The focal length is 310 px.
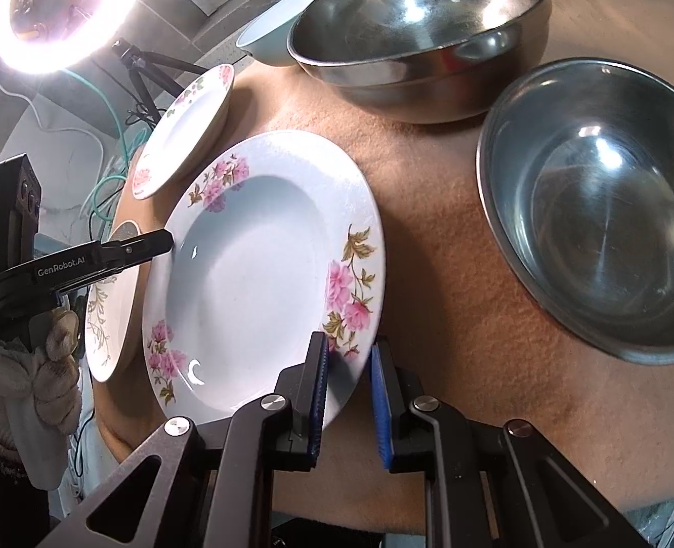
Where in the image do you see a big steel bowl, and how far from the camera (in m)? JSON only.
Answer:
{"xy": [418, 29], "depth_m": 0.139}

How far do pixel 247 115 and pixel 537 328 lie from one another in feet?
0.946

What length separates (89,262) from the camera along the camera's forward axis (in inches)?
5.46

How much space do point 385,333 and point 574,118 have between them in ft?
0.416

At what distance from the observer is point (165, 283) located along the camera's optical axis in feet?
0.696

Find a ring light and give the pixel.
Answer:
[54,10]

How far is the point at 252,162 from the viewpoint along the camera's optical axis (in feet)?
0.616

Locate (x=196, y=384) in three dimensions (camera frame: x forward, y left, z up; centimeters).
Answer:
(18.2, 9.3, -7.3)

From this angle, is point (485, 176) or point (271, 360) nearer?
point (485, 176)

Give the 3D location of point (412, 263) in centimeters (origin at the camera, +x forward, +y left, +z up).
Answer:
(14.5, -3.5, 0.5)

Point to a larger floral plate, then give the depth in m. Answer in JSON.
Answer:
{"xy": [181, 135], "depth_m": 0.323}

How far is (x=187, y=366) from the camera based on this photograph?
190mm

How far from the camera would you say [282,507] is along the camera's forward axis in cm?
14.3

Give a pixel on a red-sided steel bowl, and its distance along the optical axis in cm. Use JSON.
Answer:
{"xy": [611, 212], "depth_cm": 8.6}

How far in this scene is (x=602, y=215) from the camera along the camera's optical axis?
0.089 metres

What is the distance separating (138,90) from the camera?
0.345 meters

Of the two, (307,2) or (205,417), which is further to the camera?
(307,2)

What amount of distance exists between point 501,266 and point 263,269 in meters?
0.130

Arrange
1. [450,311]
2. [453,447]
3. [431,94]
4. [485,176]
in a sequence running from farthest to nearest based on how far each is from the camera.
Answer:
[450,311] → [431,94] → [485,176] → [453,447]

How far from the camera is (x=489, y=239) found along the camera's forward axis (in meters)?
0.129

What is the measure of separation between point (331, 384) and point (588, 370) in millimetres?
109
